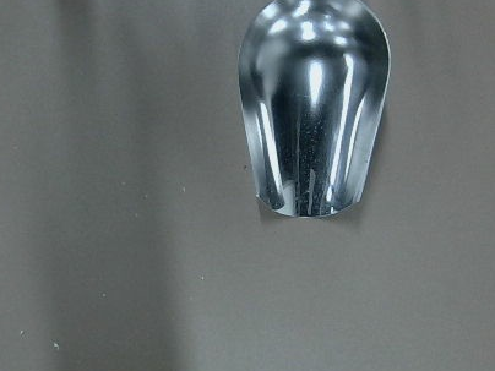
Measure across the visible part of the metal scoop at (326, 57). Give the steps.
Actual size ≈ 9.5 cm
Opposite edges: (239, 57), (390, 57)
Size in pixels = 390 - 239 = 151 px
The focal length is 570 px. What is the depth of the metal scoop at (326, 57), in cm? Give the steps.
Depth = focal length * actual size / size in pixels = 570 * 9.5 / 151 = 35.9 cm
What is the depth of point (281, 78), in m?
0.365
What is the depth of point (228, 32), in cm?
40.4
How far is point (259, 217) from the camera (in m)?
0.396
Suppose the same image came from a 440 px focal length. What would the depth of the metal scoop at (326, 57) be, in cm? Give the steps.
Depth = focal length * actual size / size in pixels = 440 * 9.5 / 151 = 27.7 cm
